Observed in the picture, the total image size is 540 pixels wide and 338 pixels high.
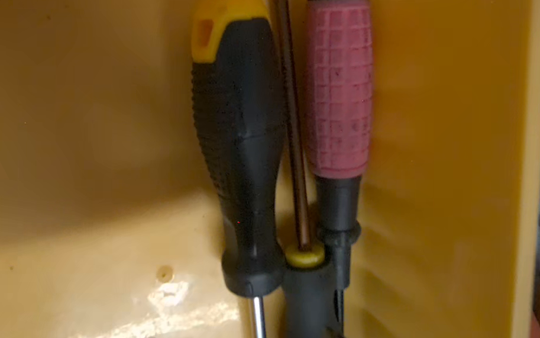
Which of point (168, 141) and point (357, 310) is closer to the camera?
point (168, 141)

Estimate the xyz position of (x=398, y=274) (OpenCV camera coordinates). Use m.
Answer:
(0.039, 0.030, 0.131)

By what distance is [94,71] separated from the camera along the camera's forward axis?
114mm

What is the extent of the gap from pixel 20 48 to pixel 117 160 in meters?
0.040

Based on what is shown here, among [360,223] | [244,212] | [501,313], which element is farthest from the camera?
[360,223]

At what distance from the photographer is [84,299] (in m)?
0.129

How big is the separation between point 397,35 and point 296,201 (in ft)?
0.194

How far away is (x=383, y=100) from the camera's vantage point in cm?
12.2

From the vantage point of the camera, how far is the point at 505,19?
0.084 meters

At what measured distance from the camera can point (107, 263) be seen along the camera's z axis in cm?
12.9

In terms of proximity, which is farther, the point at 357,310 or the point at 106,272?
the point at 357,310

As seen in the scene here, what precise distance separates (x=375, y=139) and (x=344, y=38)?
3.2cm

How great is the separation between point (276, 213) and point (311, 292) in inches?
1.04

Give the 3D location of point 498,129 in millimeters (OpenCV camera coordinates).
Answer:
(50, -9, 91)

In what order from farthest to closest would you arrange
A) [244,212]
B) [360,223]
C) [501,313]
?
1. [360,223]
2. [244,212]
3. [501,313]

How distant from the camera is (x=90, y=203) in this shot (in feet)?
0.402

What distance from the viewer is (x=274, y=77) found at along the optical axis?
11.0 cm

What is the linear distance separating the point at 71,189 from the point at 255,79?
2.56 inches

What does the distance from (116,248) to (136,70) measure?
54mm

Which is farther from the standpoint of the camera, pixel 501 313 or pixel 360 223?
pixel 360 223

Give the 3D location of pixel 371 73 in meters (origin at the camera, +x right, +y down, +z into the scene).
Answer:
(0.030, -0.028, 0.121)

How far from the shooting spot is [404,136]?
0.117m

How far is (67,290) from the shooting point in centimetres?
12.6
